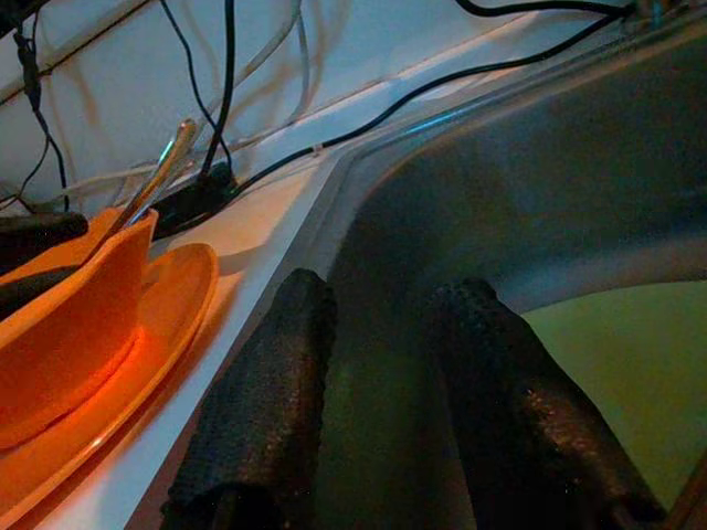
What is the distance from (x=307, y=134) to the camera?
0.459 meters

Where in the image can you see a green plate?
(619, 352)

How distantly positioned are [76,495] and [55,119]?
1.683 feet

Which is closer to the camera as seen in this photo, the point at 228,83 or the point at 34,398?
the point at 34,398

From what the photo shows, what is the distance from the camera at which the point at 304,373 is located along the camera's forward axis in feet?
0.218

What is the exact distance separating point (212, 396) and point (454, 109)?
32.6 centimetres

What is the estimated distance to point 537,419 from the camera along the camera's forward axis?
0.060 metres

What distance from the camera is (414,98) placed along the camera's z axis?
16.41 inches

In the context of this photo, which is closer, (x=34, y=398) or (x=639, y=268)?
(x=34, y=398)

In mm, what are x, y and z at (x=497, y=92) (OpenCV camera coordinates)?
(107, -125, 330)

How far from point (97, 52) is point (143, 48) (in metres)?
0.055

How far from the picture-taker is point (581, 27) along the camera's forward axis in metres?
0.350

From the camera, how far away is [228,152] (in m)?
0.482

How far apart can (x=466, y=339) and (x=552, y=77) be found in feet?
0.862

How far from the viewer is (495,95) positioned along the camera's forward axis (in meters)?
0.324

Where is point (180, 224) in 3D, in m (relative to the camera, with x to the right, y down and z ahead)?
(-0.185, -0.035, 0.465)

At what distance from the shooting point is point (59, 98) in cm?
49.5

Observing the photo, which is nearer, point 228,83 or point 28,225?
point 28,225
